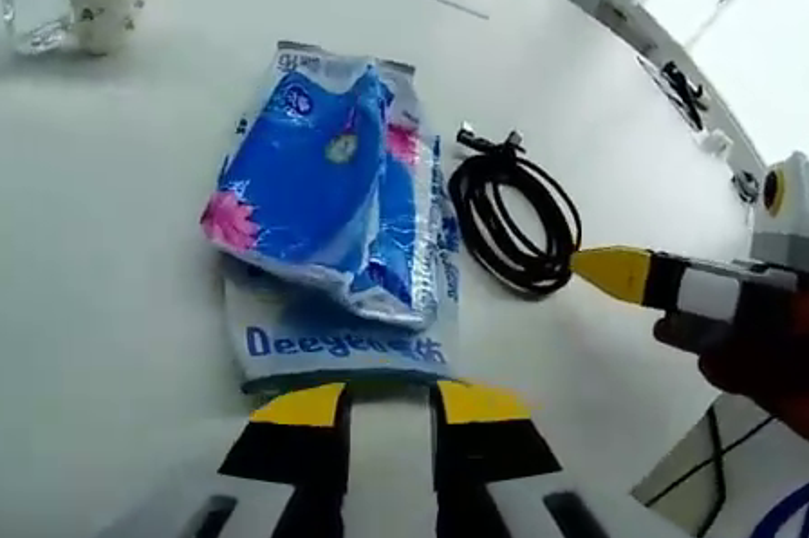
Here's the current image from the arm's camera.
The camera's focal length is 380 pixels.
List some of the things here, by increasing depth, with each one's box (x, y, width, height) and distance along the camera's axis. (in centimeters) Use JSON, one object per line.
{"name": "blue plastic package", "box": [202, 43, 237, 286], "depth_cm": 16.4}
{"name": "coiled black cable", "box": [448, 128, 133, 170], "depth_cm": 23.3}

